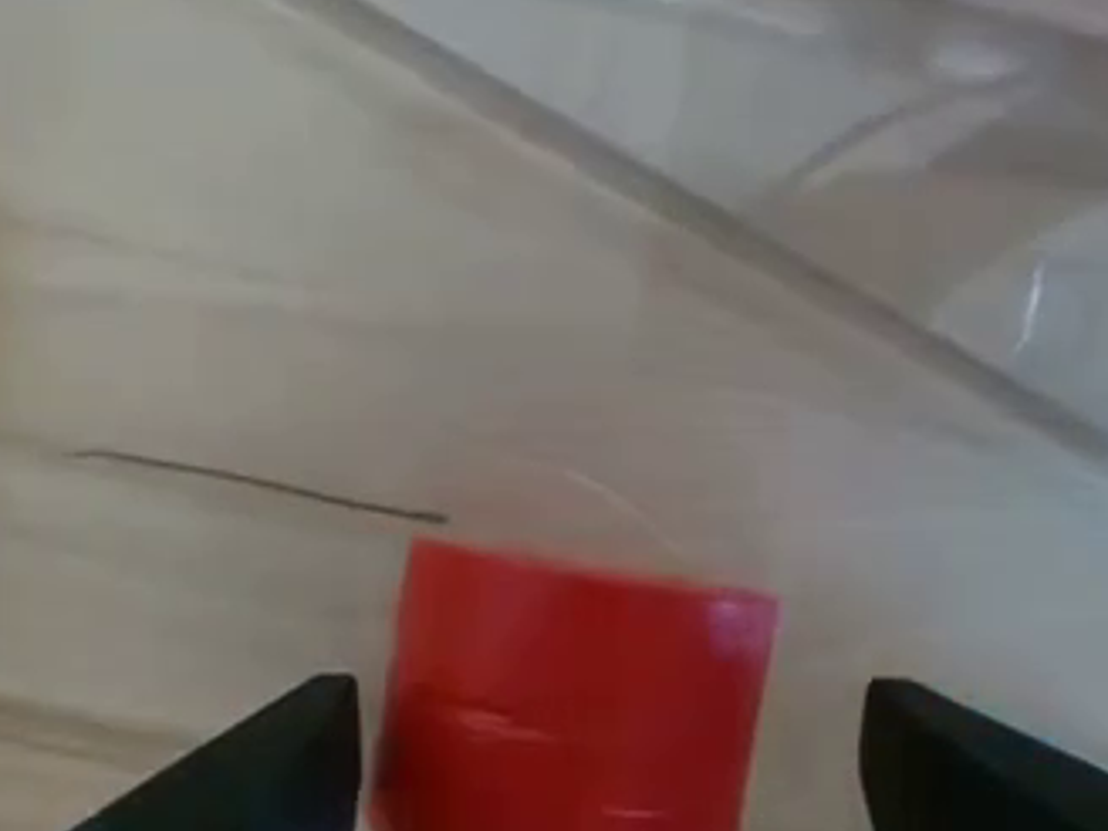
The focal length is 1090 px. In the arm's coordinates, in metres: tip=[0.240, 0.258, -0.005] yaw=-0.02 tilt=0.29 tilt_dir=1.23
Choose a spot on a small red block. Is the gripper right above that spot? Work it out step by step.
Small red block: pixel (572, 714)
Where the gripper would land: (621, 707)
Offset right in the picture: about -0.006 m
Offset up in the picture: about 0.003 m
Picture right, in the arm's axes = (cos(yaw), sin(yaw)) = (cos(-0.02), sin(-0.02)) = (1.000, -0.020)
Picture up, in the arm's axes = (-sin(yaw), cos(yaw)) = (0.020, 1.000)
Move = offset right * picture right + offset up * picture up = -0.006 * (1.000, -0.020) + 0.003 * (0.020, 1.000) = (-0.006, 0.003) m
Goal = tip + move = (0.240, 0.258) + (-0.006, 0.003) = (0.234, 0.261) m
Length of the move = sqrt((-0.006)^2 + 0.003^2) = 0.007 m
Lined up (within 0.02 m)? 0.007 < 0.02, so yes
